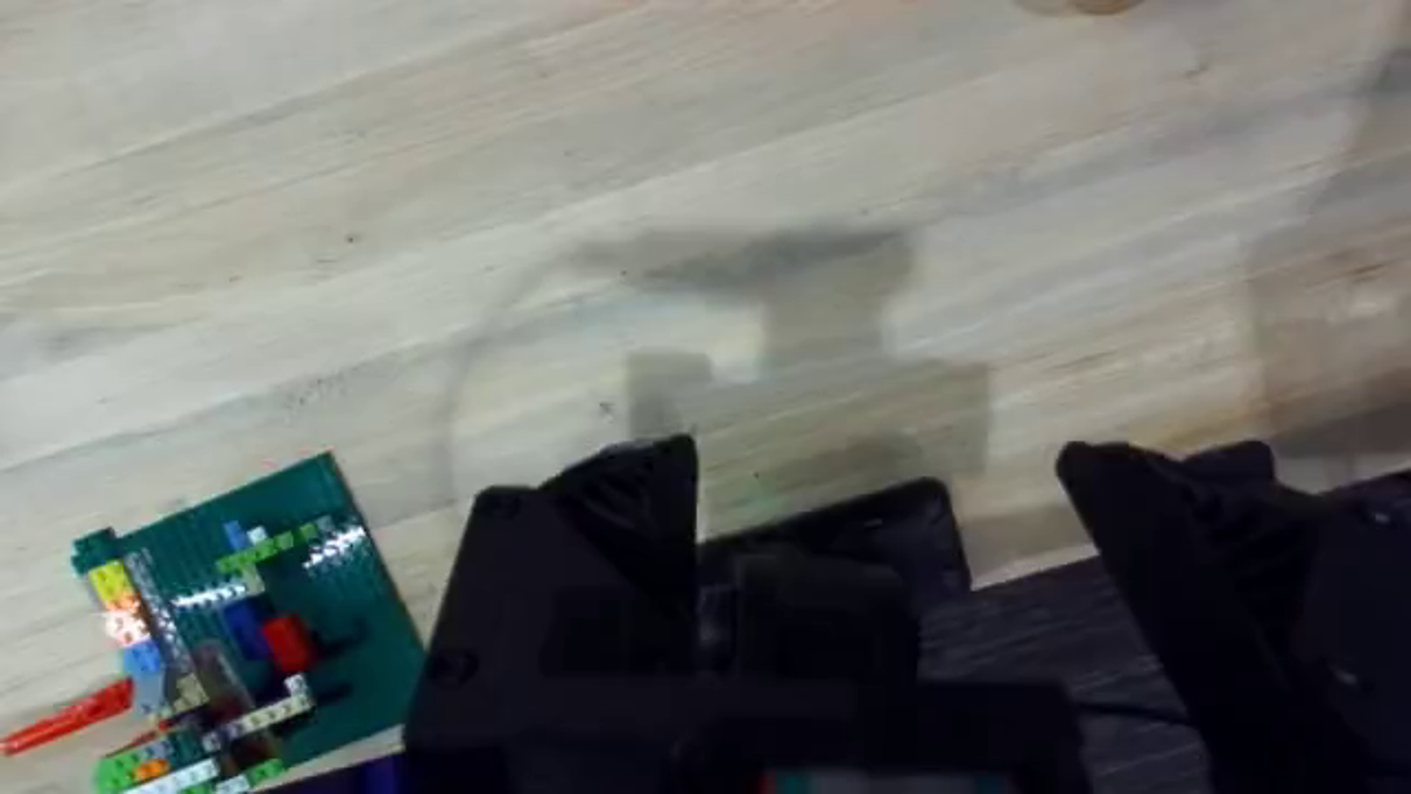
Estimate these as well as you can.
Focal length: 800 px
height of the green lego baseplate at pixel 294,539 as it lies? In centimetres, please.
~7.0 centimetres
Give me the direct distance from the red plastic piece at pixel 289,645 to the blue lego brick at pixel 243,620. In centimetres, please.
~2.7 centimetres
